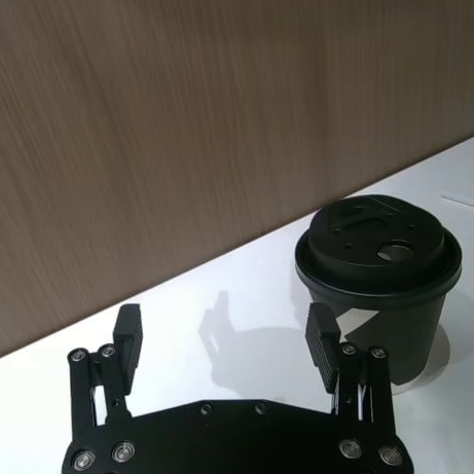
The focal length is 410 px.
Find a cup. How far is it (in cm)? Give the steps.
Pixel: (376, 257)
Endpoints: (318, 213), (437, 322)
Size in pixels = √((437 − 318)² + (322 − 213)²) = 161 px
True size ≈ 8.9 cm
Depth = focal length × true size / size in pixels = 410 × 8.9 / 161 = 22.7 cm
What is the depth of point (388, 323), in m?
0.210
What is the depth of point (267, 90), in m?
0.389
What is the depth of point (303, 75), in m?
0.401
